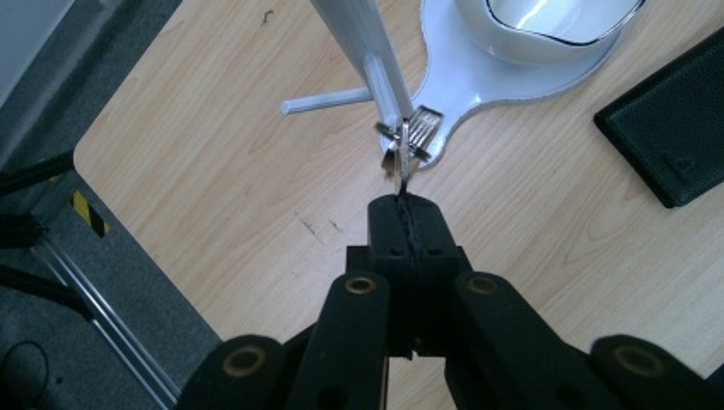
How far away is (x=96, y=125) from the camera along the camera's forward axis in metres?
0.424

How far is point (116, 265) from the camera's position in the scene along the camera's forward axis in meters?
1.151

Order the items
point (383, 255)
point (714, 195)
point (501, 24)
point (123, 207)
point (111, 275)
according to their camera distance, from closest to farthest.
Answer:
point (383, 255), point (501, 24), point (714, 195), point (123, 207), point (111, 275)

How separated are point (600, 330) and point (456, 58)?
25.5cm

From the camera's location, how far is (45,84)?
3.989 ft

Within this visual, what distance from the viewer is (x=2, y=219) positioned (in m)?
1.111

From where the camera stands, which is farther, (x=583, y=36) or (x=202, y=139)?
(x=202, y=139)

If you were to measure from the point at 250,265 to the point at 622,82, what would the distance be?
371 mm

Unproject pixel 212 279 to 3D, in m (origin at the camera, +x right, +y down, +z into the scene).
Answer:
(-0.154, 0.076, 0.380)

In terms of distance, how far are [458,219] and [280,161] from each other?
0.591 feet

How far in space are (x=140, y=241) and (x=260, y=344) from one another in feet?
1.347

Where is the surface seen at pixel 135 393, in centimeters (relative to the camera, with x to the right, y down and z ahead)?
(-69.0, 57.3, 111.8)

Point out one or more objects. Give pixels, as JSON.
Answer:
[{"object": "keys", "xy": [410, 140]}]

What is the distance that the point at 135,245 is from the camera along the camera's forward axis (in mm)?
1137

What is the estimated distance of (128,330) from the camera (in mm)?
1131

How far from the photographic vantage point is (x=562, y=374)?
0.165ft

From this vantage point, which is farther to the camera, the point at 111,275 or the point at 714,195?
the point at 111,275

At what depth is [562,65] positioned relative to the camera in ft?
0.991
